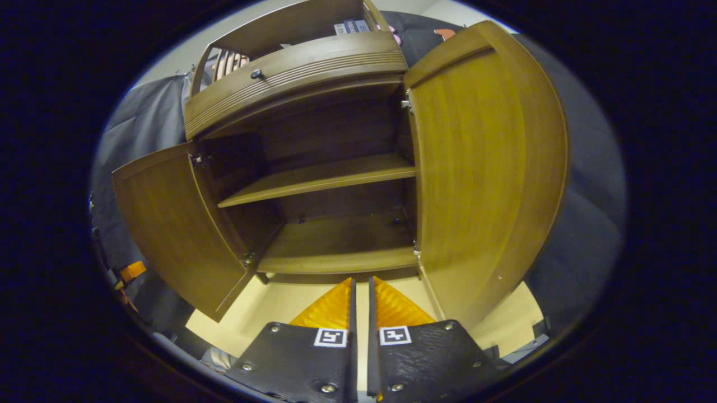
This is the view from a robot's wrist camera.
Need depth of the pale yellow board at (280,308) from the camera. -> 17 inches
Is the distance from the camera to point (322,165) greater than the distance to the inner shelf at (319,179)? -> Yep
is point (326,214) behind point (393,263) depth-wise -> Yep
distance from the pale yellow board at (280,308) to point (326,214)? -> 18 inches
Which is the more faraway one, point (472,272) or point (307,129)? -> Point (307,129)
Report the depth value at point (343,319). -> 3 inches
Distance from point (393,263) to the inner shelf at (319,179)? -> 12 inches
